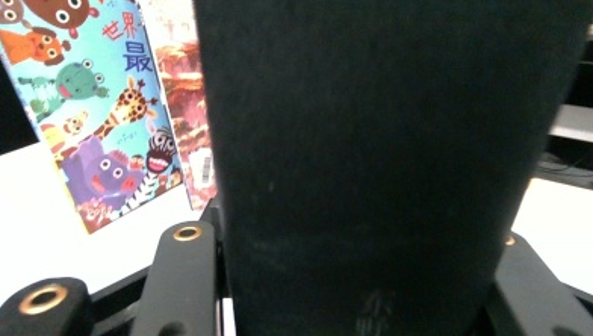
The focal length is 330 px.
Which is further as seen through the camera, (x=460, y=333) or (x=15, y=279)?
(x=15, y=279)

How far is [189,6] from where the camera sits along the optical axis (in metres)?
0.292

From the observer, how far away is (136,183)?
1.134ft

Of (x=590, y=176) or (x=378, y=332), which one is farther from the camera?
(x=590, y=176)

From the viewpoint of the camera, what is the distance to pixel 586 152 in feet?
5.946

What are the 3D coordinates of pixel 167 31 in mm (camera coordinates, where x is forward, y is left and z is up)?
(278, 109, 116)

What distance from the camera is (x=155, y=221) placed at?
335 mm

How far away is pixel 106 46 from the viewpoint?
291mm

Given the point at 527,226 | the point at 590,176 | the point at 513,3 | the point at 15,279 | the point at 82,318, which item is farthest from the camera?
the point at 590,176

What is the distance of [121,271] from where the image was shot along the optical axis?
0.910 ft

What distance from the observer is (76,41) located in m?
0.270

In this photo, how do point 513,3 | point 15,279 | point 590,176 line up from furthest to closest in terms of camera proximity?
point 590,176
point 15,279
point 513,3

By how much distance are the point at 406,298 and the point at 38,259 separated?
34.1 cm

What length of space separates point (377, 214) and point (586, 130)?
6.356 ft

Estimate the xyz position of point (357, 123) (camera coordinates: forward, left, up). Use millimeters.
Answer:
(46, -9, 6)

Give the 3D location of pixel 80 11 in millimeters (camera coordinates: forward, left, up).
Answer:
(268, 176, 128)

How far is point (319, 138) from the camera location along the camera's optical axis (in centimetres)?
4.8

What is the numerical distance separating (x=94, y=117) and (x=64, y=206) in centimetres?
12.6

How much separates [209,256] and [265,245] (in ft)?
0.070

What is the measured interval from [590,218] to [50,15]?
1.743 feet

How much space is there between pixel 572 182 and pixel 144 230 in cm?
210.4

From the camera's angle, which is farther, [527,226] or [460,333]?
[527,226]

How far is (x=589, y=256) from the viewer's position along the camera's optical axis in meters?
0.293
